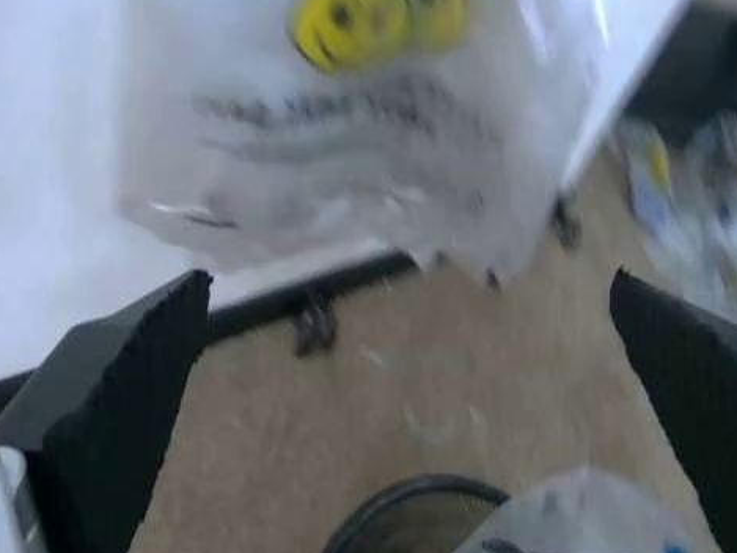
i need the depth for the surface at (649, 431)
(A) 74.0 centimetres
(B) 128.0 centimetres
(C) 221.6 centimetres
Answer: (A)
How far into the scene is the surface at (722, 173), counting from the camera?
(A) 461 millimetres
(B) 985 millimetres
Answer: (B)
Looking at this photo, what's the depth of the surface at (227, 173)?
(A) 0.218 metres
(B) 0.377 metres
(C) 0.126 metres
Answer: (B)
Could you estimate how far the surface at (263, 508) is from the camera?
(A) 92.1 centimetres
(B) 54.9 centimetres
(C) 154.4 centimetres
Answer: (B)
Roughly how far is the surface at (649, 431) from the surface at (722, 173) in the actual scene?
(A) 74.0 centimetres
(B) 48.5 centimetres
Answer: (B)
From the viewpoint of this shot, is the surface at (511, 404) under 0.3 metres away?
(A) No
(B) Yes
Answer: (A)
